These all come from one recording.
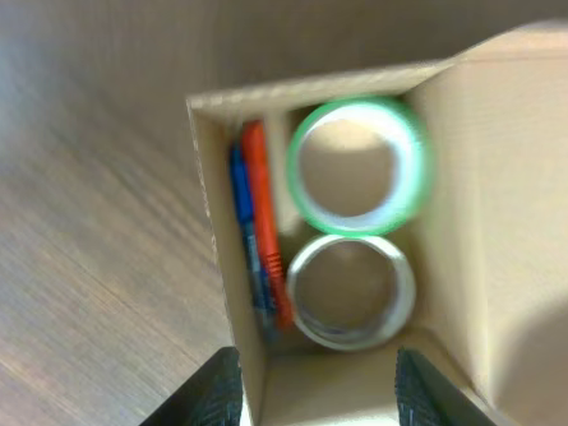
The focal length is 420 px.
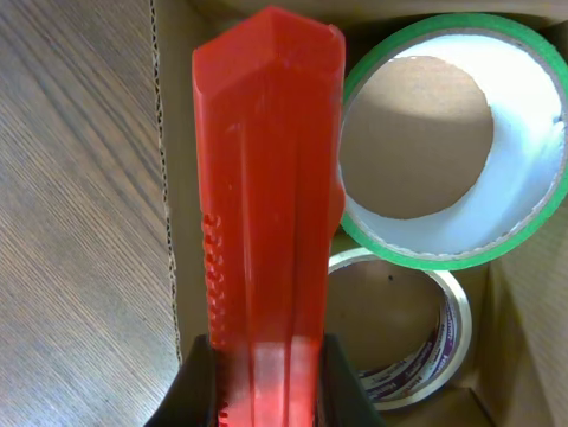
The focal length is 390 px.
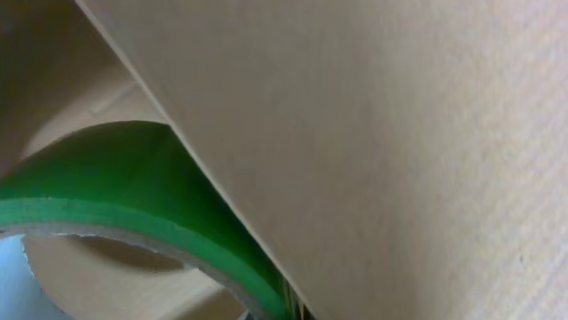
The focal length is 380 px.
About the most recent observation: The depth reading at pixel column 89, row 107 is 150 mm.
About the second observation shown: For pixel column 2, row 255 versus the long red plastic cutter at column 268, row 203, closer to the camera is the long red plastic cutter at column 268, row 203.
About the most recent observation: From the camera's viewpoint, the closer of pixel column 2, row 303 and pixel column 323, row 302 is pixel column 323, row 302.
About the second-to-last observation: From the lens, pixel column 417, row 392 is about 197 mm away.
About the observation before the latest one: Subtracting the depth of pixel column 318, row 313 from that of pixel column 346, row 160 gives 116 mm.
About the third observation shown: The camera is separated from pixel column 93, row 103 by 150 mm.
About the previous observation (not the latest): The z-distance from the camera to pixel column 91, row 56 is 181 mm.
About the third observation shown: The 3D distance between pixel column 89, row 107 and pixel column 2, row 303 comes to 76 mm.
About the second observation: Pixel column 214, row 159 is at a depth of 67 mm.
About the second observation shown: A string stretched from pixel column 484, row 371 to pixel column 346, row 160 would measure 133 mm.
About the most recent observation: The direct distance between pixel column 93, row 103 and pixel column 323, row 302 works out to 125 mm.
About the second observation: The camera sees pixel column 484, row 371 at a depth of 205 mm.
